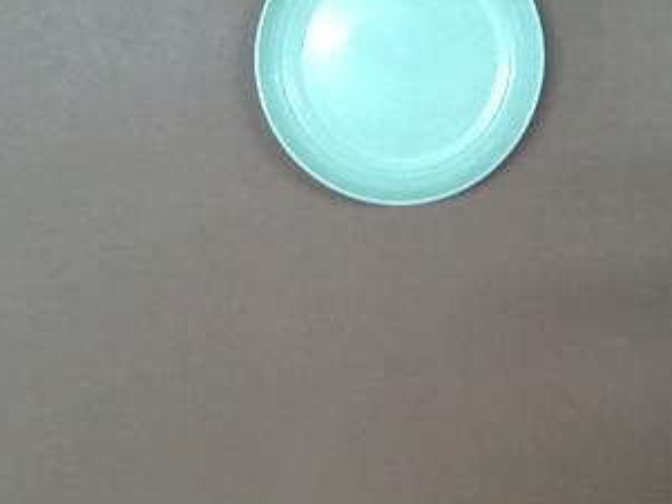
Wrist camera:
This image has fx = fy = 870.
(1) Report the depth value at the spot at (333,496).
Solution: Around 692mm.
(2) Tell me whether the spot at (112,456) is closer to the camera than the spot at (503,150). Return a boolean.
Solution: False
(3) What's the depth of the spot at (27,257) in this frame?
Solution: Around 670mm.
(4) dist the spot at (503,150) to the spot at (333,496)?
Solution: Around 306mm.
